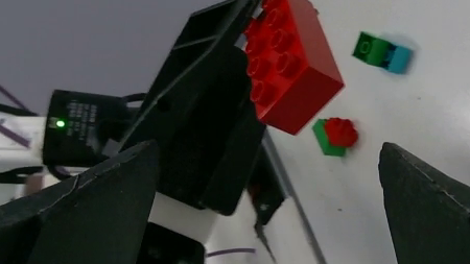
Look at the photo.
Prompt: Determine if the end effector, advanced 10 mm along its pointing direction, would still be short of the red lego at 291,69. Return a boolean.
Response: True

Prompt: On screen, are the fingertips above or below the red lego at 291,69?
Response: Below

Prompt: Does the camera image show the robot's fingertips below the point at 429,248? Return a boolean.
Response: False

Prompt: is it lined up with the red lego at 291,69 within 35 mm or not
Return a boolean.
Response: True

